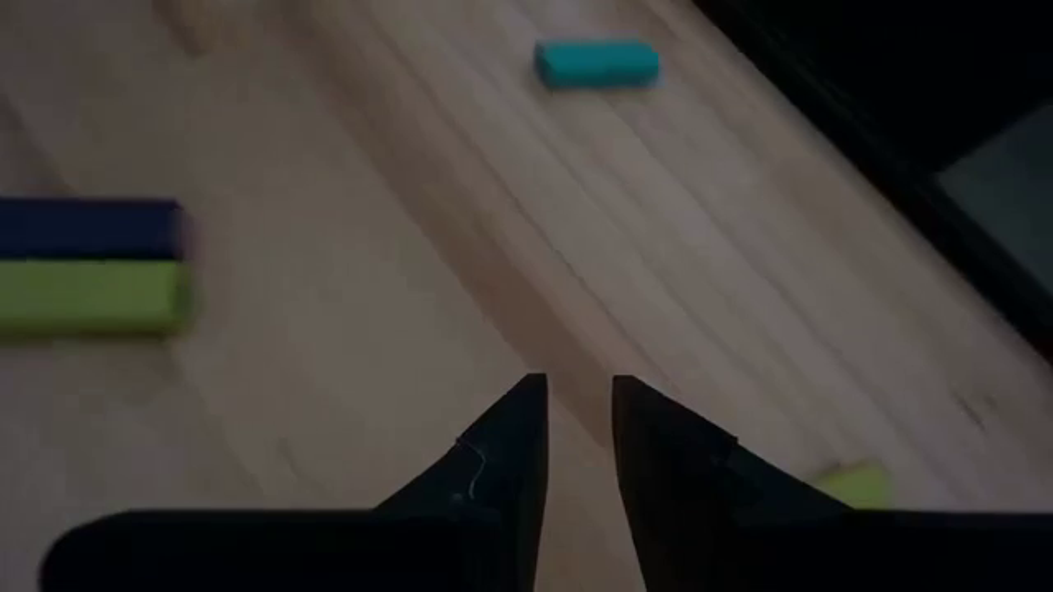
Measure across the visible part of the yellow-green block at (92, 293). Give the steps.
Physical size ~ 2.6 cm
Edge pixels: (92, 262), (92, 333)
Size in the image = 333 - 262 = 71 px
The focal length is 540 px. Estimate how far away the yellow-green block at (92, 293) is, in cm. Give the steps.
Distance from the camera = focal length * physical size / size in the image = 540 * 2.6 / 71 = 19.8 cm
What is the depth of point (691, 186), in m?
0.304
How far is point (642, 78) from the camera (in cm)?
32.4
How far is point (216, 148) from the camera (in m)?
0.238
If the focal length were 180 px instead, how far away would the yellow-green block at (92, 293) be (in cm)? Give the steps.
Distance from the camera = focal length * physical size / size in the image = 180 * 2.6 / 71 = 6.6 cm
